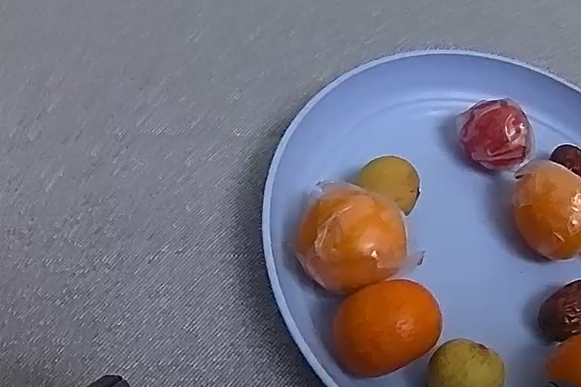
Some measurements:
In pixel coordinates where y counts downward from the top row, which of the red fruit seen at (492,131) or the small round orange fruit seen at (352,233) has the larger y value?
the small round orange fruit
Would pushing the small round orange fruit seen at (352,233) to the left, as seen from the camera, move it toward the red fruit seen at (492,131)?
no
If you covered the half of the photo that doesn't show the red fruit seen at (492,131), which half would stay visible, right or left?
right
